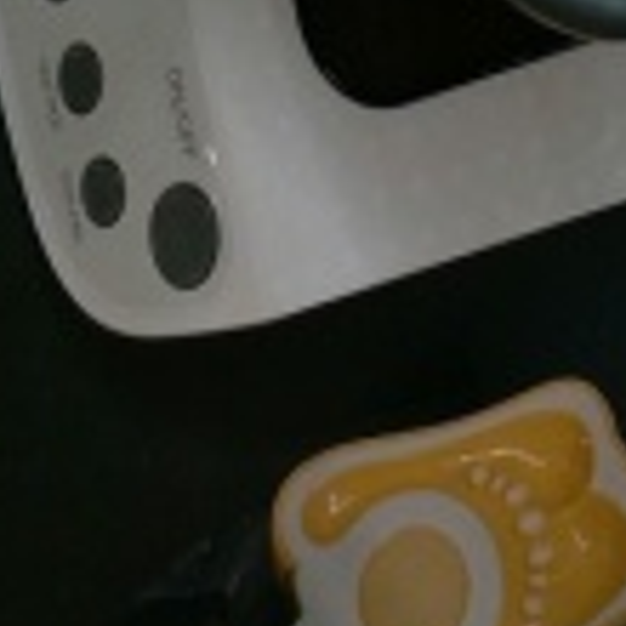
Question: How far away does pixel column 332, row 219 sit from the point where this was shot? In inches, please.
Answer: Approximately 7.6 in.

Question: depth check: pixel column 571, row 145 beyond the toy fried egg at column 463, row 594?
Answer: Yes.

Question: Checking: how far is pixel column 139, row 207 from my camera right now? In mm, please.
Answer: Approximately 201 mm.

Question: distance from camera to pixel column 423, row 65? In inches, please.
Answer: Approximately 7.7 in.

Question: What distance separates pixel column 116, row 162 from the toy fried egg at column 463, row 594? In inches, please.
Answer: Approximately 5.0 in.

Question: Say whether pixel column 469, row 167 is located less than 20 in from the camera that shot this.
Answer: Yes.

